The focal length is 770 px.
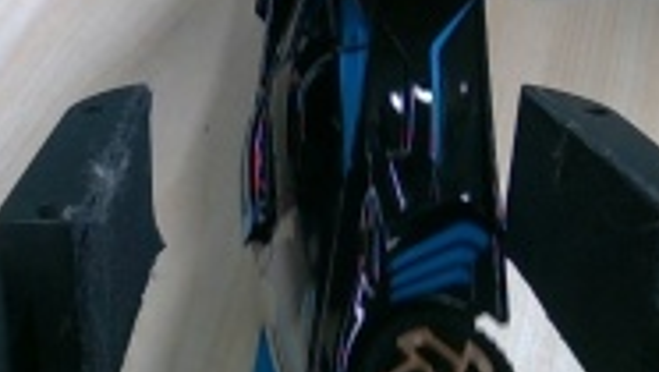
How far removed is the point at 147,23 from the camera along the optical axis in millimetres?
188

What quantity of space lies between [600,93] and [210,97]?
4.24 inches

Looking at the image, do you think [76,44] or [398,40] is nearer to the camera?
[398,40]

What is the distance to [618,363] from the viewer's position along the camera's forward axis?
0.079 metres

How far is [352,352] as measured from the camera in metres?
0.084

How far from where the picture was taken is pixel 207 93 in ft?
0.606

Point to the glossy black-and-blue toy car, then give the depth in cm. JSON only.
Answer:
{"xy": [384, 196], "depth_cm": 8.6}

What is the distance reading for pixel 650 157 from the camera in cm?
7.9

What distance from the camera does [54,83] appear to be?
0.576ft

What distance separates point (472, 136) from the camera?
89mm

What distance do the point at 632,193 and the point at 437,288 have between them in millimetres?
22

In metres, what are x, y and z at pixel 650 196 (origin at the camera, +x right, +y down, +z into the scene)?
(0.029, 0.001, 0.073)

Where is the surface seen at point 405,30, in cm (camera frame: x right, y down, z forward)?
(0.9, -1.9, 9.2)

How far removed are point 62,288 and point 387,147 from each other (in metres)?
0.040

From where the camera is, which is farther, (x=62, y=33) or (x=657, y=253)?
(x=62, y=33)

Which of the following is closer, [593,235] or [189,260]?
[593,235]

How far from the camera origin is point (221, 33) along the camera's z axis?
19.2 cm
